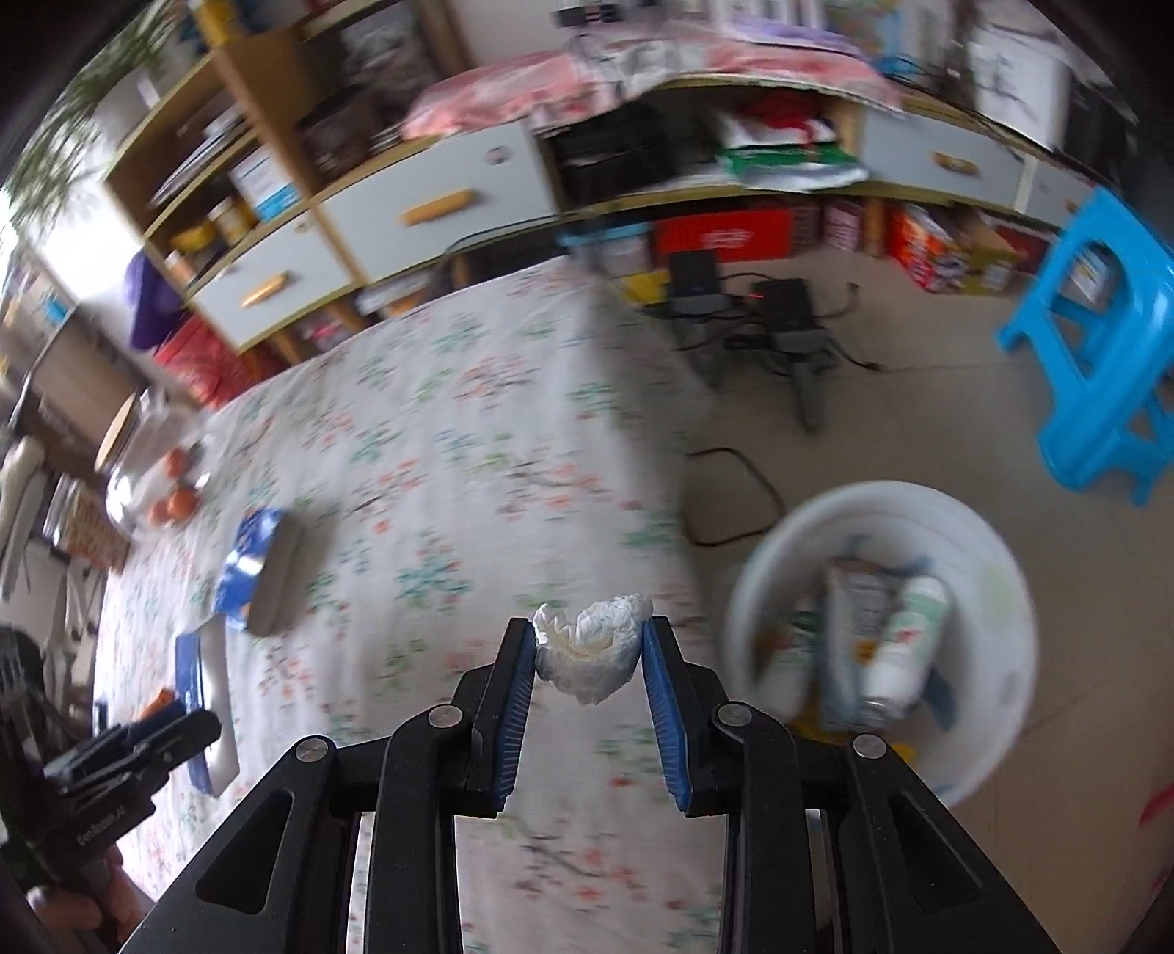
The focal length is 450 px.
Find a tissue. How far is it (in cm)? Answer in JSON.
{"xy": [588, 657], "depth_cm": 10.9}
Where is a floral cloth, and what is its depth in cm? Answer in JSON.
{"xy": [478, 461], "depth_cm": 27.3}
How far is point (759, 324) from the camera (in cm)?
58.6
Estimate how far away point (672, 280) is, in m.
0.619
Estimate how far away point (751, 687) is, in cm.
20.2
